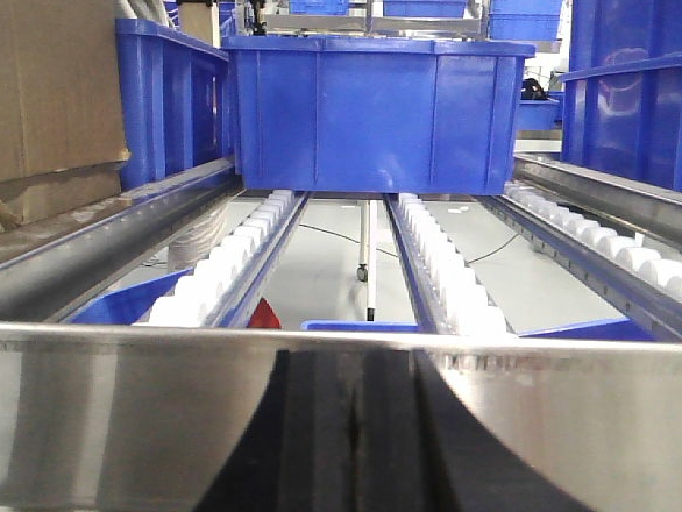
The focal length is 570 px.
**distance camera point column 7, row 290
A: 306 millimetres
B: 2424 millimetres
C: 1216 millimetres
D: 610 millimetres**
A

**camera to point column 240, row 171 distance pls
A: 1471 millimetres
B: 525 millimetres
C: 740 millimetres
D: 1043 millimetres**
C

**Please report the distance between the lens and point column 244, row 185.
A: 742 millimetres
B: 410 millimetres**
A

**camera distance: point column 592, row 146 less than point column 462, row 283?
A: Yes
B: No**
B

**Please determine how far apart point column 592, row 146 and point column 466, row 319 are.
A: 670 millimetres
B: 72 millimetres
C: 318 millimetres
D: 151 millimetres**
A

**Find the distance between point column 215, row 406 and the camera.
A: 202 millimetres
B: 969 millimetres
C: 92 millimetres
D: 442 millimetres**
A

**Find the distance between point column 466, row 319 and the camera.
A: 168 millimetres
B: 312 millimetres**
B

